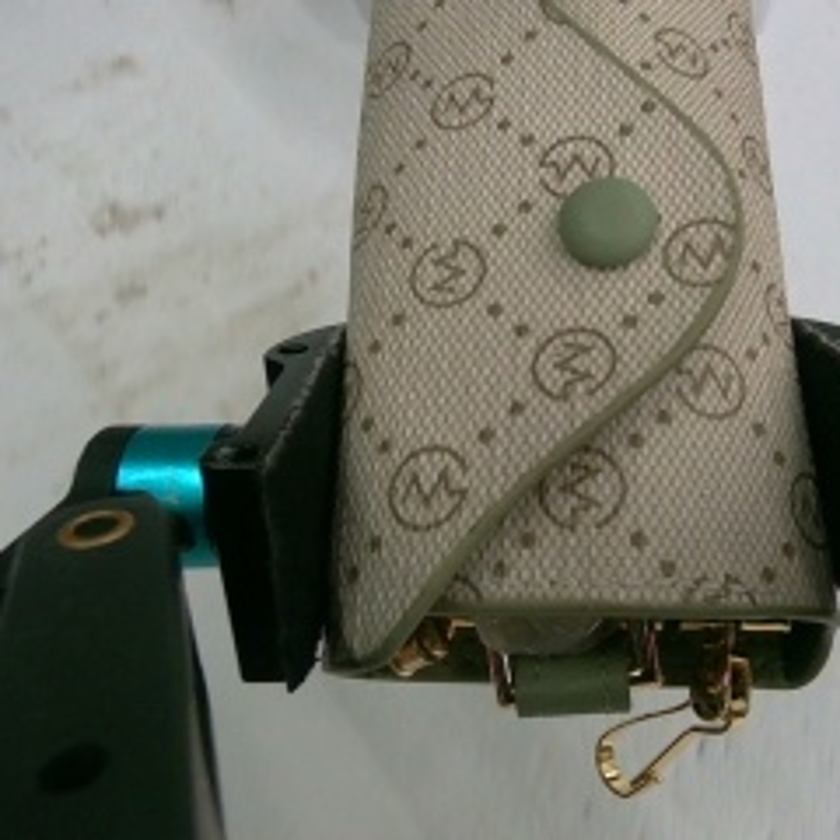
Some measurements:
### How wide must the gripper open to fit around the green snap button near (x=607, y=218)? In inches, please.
0.5

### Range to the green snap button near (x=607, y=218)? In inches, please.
3.7

